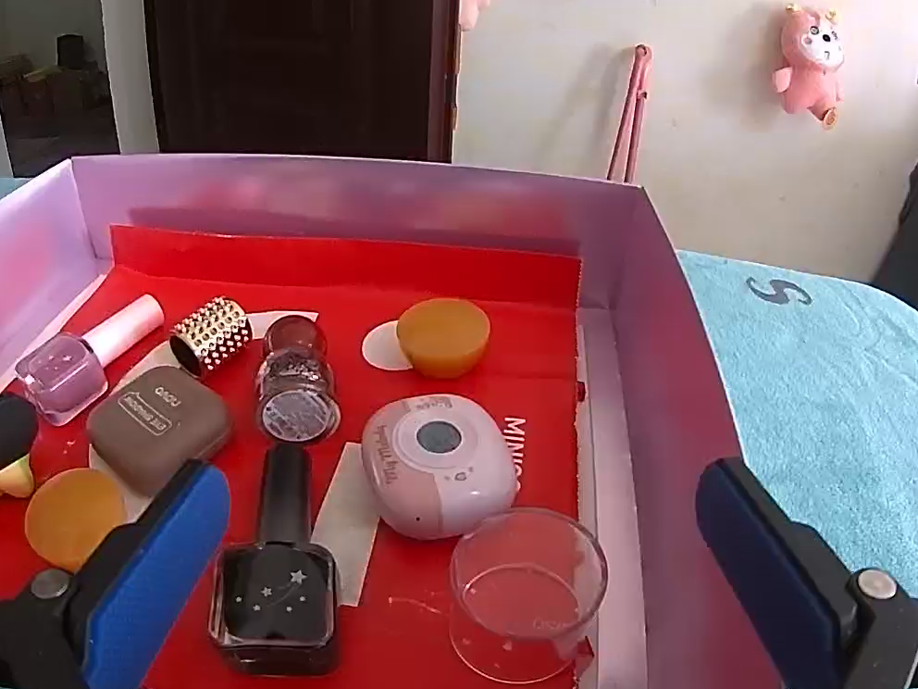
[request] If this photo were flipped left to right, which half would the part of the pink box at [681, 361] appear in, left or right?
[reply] left
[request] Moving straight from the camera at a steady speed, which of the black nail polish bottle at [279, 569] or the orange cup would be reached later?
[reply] the orange cup
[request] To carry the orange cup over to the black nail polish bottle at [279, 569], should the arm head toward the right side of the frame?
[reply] no
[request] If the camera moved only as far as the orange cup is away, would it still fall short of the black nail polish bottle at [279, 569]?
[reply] no
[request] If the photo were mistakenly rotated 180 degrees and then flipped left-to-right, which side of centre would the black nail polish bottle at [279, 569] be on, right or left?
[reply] left
